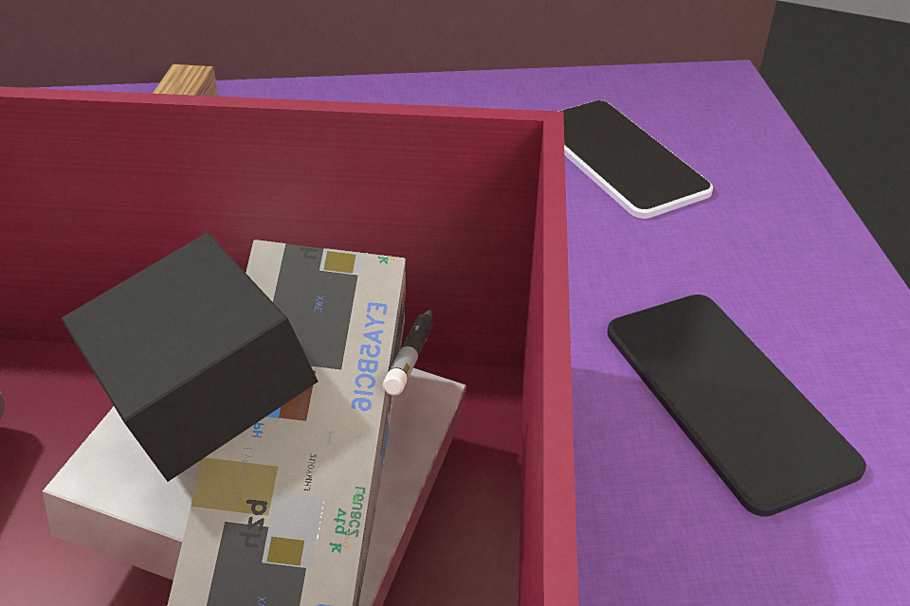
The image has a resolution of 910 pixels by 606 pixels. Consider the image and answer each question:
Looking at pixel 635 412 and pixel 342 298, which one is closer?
pixel 342 298

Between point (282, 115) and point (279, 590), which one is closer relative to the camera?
point (279, 590)

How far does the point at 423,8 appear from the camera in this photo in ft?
2.614

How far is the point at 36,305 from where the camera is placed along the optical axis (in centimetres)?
55.5

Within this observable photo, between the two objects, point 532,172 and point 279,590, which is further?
point 532,172

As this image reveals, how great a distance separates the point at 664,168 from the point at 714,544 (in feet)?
1.069

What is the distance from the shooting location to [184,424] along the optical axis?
0.358 meters

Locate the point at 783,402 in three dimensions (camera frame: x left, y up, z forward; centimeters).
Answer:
(-18.5, -5.6, 53.5)

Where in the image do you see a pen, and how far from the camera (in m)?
(408, 354), 0.405 m

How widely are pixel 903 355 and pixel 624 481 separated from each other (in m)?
0.206

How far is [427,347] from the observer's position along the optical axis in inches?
21.88

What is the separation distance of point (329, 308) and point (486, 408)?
16.2 cm

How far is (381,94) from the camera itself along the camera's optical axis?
31.75 inches

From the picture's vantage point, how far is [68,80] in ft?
2.652

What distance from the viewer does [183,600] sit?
0.349 m

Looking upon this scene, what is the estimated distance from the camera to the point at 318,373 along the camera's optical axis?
0.390 metres

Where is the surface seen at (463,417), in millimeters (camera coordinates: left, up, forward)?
(-5, -64, 532)
